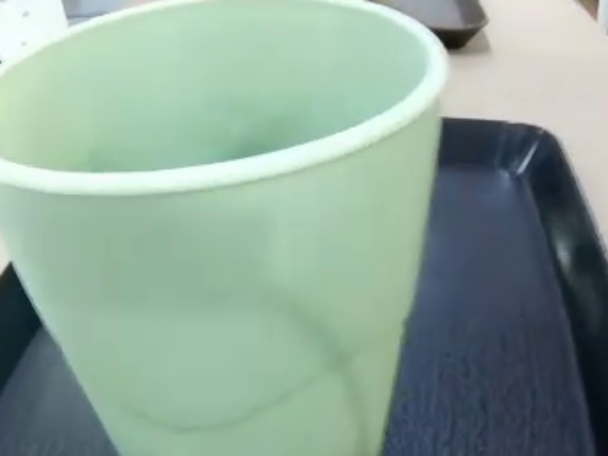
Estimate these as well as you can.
<question>How far apart are the sage green cup at <207, 290> and the spot at pixel <322, 269> in real space, point to point, in centimetres?</question>
<answer>1.6 centimeters</answer>
<question>Any idea how far the spot at pixel <4, 278> is from the spot at pixel <407, 57>, in centimetres?</question>
<answer>23.6 centimeters</answer>
<question>The spot at pixel <186, 136> from the spot at pixel <38, 122>, distance, in centimetres?</question>
<answer>3.9 centimeters</answer>
<question>Find which of the sage green cup at <207, 290> and the spot at pixel <4, 278> lies farther from the camera.</question>
<answer>the spot at pixel <4, 278></answer>
<question>Compute the depth of the spot at pixel <407, 57> in camera coordinates. Give it in centimetres.</question>
<answer>11.8 centimeters</answer>
<question>How do the spot at pixel <322, 269> and the spot at pixel <38, 122> compare, which is closer to the camera?</question>
<answer>the spot at pixel <322, 269></answer>
